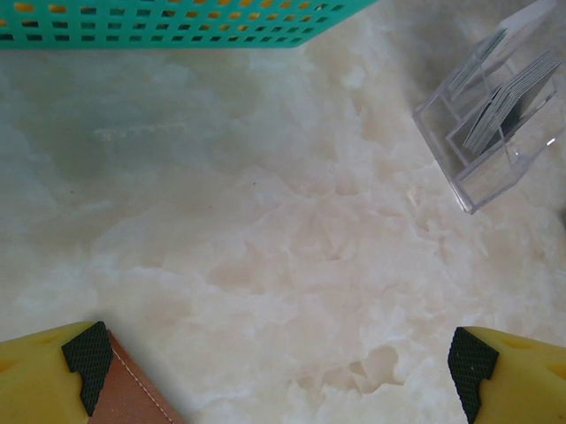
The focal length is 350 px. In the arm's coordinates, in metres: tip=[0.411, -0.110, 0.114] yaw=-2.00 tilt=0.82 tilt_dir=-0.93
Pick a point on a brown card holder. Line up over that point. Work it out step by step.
Brown card holder: pixel (124, 397)
Where the gripper would land: (191, 321)
Offset right in the image ≈ -0.029 m
Offset up in the image ≈ -0.032 m
Image right, in the arm's axes = (cos(yaw), sin(yaw)) = (cos(-2.00), sin(-2.00)) = (-0.416, -0.909)
Image up, in the arm's axes = (-sin(yaw), cos(yaw)) = (0.909, -0.416)
Move = offset right · image right + offset up · image up = -0.029 · (-0.416, -0.909) + (-0.032) · (0.909, -0.416) = (-0.017, 0.040) m
New position = tip + move = (0.411, -0.110) + (-0.017, 0.040) = (0.394, -0.070) m
Distance to move = √((-0.017)² + 0.040²) = 0.043 m
Lined up to begin with (within 0.02 m)? 0.043 ≥ 0.02, so no
